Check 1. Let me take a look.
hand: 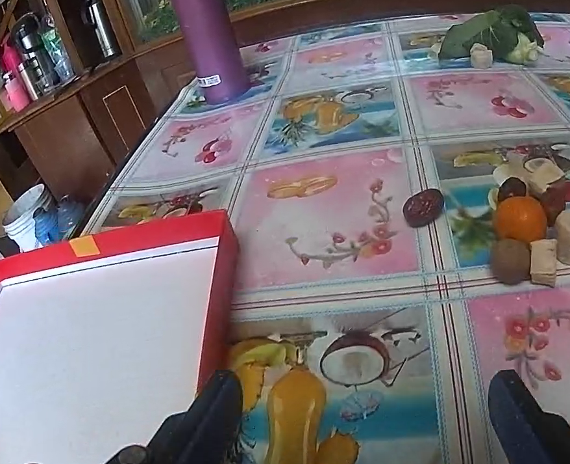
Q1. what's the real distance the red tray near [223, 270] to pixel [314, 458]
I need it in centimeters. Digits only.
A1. 11.6

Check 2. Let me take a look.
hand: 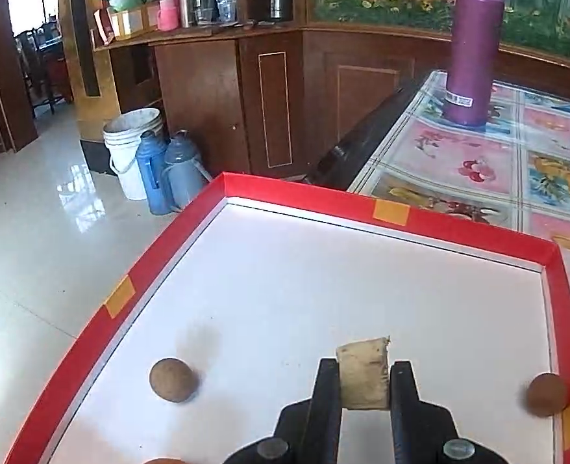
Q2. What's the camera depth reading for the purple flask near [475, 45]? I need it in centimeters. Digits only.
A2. 41.6

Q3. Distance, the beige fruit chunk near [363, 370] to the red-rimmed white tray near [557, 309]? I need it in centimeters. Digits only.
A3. 17.7

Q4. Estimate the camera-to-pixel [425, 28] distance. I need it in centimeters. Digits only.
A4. 119.0

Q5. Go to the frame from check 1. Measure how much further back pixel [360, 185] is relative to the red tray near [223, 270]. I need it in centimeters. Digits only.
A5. 5.3

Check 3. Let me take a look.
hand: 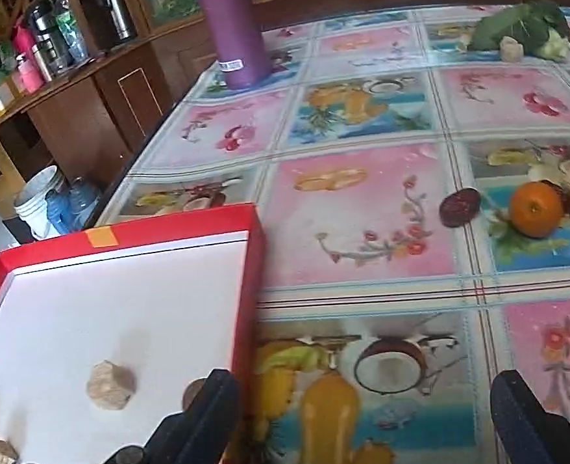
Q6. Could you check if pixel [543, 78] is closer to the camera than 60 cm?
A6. yes

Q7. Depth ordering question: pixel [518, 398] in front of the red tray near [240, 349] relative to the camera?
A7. yes

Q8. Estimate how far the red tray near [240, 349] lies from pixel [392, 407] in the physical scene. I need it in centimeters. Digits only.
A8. 7.5

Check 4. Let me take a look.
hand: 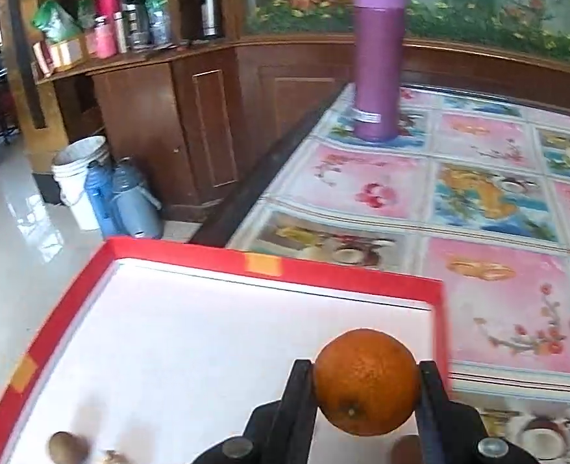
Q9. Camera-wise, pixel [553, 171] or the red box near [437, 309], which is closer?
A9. red box near [437, 309]

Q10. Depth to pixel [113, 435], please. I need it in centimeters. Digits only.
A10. 20.1

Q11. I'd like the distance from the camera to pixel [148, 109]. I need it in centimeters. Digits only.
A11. 145.4

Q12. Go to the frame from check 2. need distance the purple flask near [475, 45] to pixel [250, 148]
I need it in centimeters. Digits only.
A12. 123.7

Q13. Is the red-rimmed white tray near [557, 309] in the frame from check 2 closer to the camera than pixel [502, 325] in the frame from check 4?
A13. yes

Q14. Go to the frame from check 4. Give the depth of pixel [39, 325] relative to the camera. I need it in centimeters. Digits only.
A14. 135.5

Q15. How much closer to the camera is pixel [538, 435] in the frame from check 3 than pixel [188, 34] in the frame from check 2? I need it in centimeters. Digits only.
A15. 133.0

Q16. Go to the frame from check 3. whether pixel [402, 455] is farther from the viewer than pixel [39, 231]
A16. no

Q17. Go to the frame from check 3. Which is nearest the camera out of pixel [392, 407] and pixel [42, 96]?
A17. pixel [392, 407]

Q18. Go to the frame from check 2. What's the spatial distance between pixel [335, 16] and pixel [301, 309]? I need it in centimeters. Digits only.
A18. 138.1

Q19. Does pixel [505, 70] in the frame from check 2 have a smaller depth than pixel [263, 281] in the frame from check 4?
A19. no

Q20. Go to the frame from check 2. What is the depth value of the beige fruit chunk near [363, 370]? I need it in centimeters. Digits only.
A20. 11.0

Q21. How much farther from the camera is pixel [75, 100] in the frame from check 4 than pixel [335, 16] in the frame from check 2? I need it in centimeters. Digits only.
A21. 45.6

